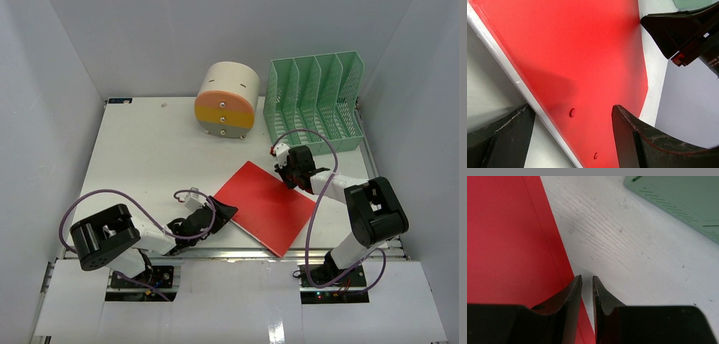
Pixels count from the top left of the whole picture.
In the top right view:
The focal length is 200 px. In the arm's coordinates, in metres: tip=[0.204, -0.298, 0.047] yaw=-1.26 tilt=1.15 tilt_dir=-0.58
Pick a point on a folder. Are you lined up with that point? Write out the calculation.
Folder: pixel (572, 48)
Going straight down, the gripper lands at: (556, 105)
Error right in the image ≈ 0.027 m
Error up in the image ≈ 0.041 m
Image right, in the arm's axes = (cos(yaw), sin(yaw)) = (cos(-1.26), sin(-1.26)) = (0.306, -0.952)
Image up, in the arm's axes = (-sin(yaw), cos(yaw)) = (0.952, 0.306)
Move = error right * image right + error up * image up = 0.027 * (0.306, -0.952) + 0.041 * (0.952, 0.306) = (0.047, -0.013) m
Goal = tip + move = (0.204, -0.298) + (0.047, -0.013) = (0.251, -0.311) m
Length of the move = sqrt(0.047^2 + (-0.013)^2) = 0.049 m
Lined up (within 0.02 m)? 0.049 >= 0.02, so no
